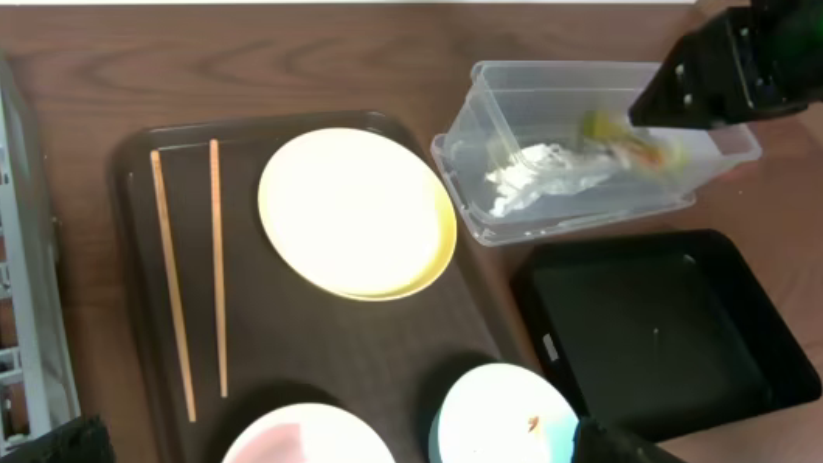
To grasp the black tray at pixel [371, 358], the jaws have to slide right.
The black tray at pixel [371, 358] lies ahead of the gripper tips, along the gripper axis, by 0.265 meters.
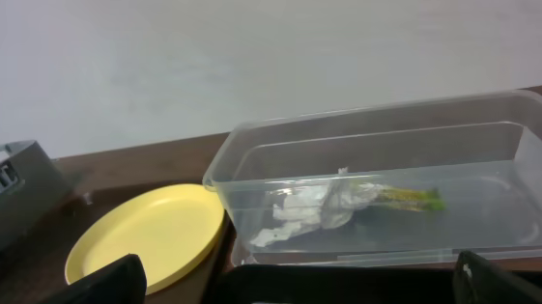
To grasp the plate at pixel [161, 227], the jaws have to slide left.
The plate at pixel [161, 227] lies ahead of the gripper tips, along the gripper axis, by 0.261 meters.
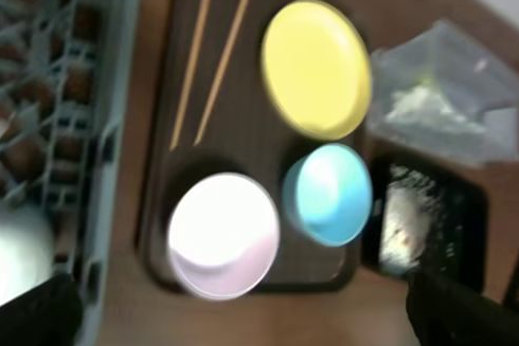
To grasp the pale blue bowl at pixel [326, 183], the jaws have to slide right.
The pale blue bowl at pixel [326, 183] lies ahead of the gripper tips, along the gripper axis, by 0.332 meters.
